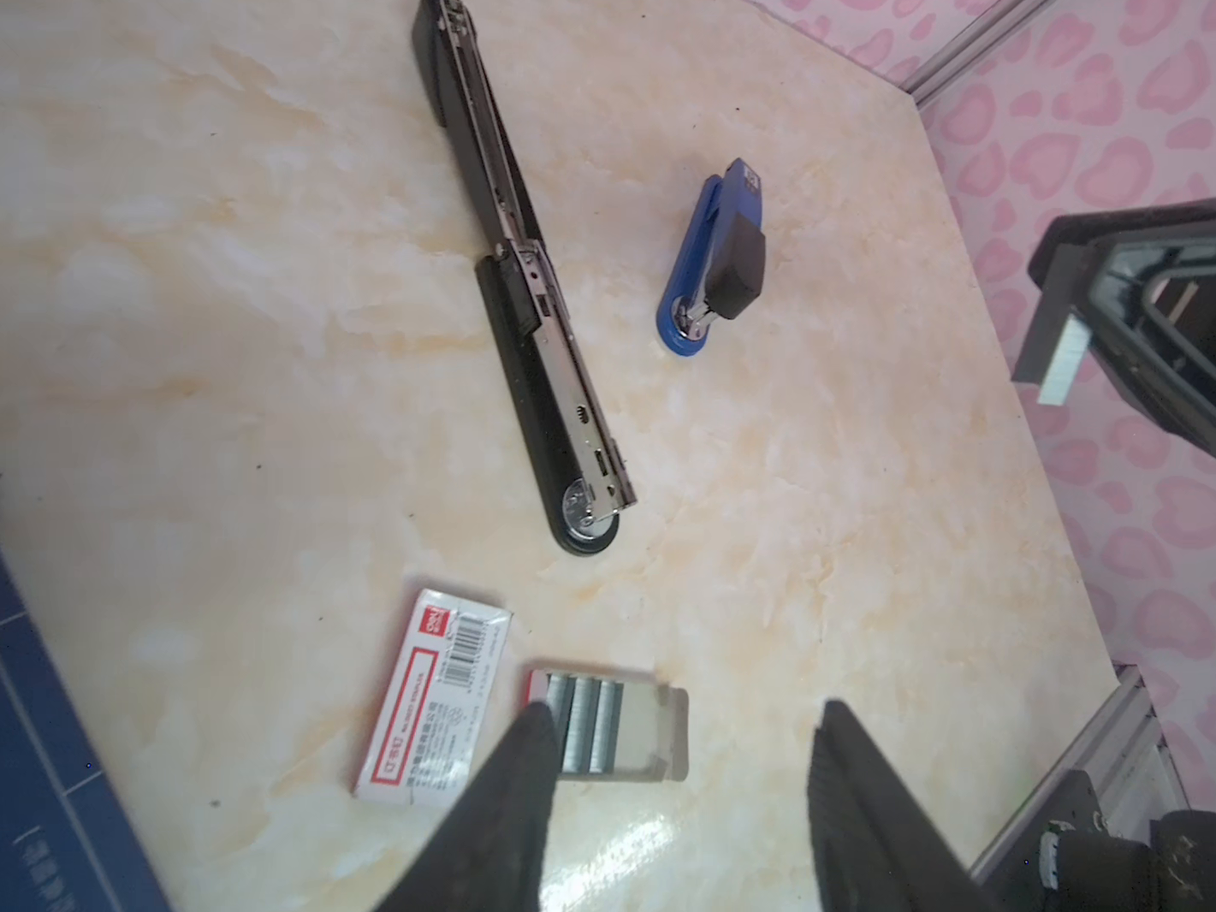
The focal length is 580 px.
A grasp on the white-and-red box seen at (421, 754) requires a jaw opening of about 4 centimetres.
